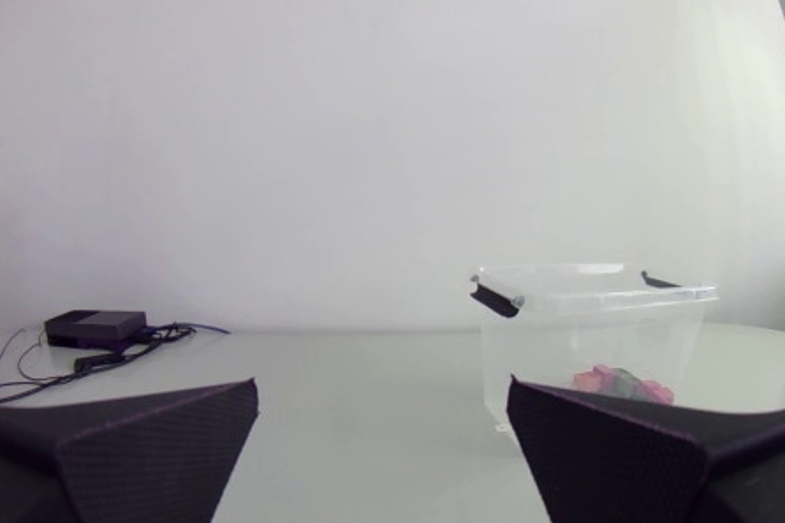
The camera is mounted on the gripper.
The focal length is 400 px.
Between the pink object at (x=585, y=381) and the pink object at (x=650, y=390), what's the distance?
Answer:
approximately 130 millimetres
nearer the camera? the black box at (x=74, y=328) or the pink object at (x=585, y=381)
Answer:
the pink object
